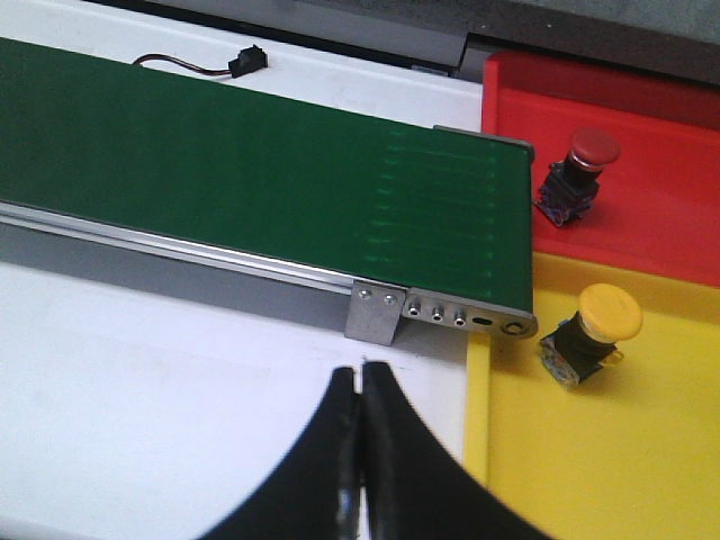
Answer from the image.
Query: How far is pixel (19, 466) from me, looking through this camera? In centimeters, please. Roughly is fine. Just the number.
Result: 32
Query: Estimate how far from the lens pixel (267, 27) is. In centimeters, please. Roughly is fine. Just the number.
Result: 58
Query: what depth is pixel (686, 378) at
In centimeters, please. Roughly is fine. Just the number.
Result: 39
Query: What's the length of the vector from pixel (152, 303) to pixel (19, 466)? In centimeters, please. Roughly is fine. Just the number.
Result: 12
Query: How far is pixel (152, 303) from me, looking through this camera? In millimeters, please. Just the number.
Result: 389
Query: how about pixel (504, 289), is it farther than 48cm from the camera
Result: no
